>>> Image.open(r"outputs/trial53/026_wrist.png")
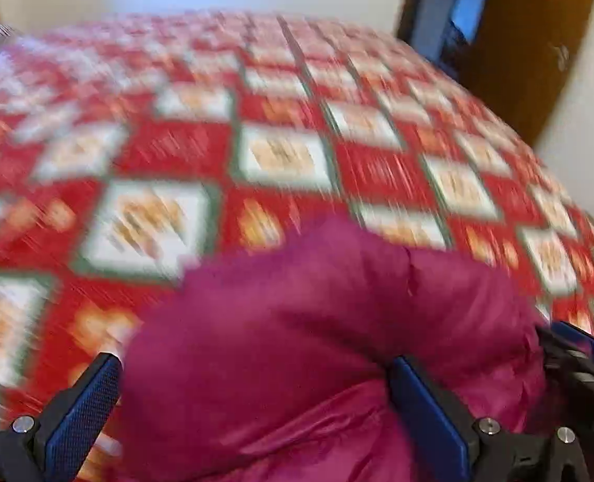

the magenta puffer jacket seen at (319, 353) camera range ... 9.5 centimeters
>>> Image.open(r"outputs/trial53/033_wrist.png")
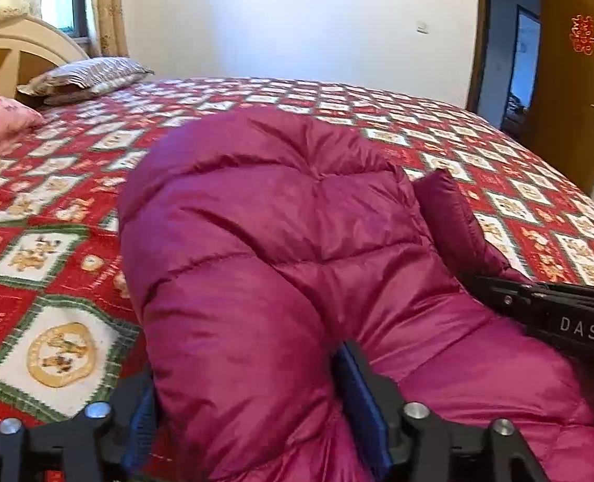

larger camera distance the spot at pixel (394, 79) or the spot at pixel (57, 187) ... The spot at pixel (394, 79)
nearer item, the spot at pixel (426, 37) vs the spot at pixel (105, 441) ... The spot at pixel (105, 441)
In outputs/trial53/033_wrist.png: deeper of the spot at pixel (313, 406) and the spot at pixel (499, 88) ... The spot at pixel (499, 88)
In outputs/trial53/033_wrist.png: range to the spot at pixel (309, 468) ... 7.1 centimeters
